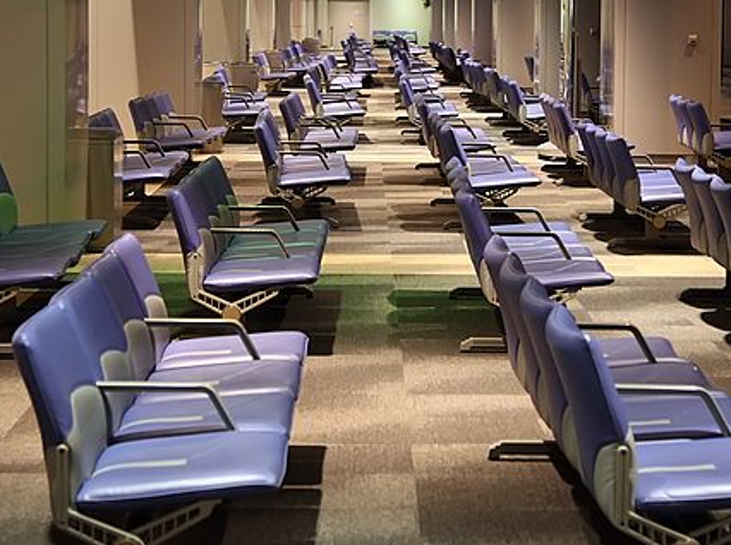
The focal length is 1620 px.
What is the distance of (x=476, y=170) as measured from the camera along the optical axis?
11.8 metres

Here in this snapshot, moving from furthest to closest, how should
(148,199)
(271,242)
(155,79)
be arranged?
(155,79)
(148,199)
(271,242)

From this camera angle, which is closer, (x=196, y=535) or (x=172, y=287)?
(x=196, y=535)

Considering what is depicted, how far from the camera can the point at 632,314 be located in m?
8.28

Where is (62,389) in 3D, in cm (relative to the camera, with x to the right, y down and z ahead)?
(-78, 30, 420)

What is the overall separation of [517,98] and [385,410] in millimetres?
13263

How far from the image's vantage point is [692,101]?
51.5 ft

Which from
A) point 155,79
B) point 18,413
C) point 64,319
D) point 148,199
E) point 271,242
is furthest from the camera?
point 155,79

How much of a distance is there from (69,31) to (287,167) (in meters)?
2.55

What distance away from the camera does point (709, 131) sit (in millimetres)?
14466

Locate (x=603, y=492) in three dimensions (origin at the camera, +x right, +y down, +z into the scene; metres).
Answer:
(0.59, 0.55, 4.08)

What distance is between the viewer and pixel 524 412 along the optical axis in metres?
6.24

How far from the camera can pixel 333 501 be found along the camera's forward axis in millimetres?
5126

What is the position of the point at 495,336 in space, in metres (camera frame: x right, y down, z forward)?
(0.60, 0.30, 7.56)

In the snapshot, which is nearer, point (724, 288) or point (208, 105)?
point (724, 288)

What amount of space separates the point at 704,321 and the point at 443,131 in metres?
3.73

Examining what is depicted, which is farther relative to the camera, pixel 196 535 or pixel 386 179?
pixel 386 179

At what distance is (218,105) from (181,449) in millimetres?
14977

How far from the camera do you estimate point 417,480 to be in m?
5.35

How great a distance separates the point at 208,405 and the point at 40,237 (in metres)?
3.48

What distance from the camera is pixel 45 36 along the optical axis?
9589mm

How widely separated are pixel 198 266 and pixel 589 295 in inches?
103

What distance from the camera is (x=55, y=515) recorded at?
4.10 m
